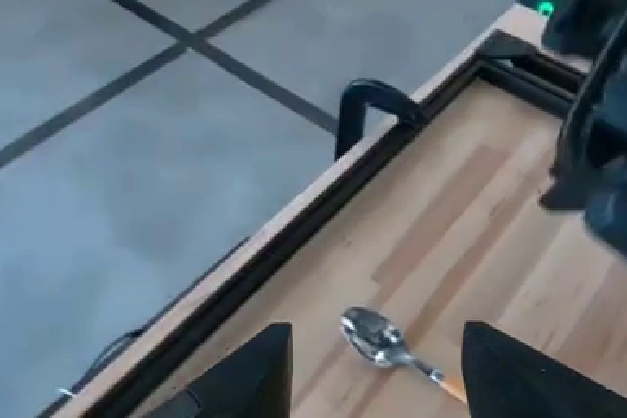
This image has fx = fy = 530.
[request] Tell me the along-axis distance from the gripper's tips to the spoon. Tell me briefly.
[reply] About 12.0 inches, forward only.
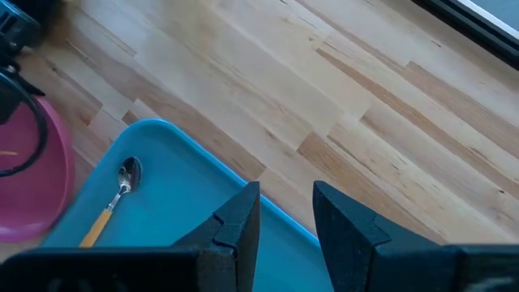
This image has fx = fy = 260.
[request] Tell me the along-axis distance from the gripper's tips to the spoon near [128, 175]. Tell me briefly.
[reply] About 10.1 inches, forward only.
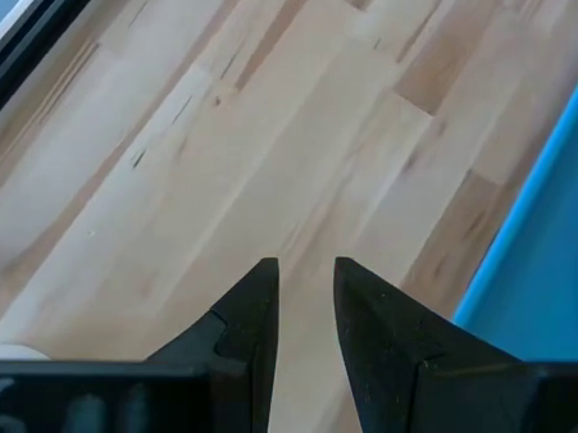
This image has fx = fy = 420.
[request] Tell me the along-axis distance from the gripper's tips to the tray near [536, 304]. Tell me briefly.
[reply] About 6.4 inches, forward only.
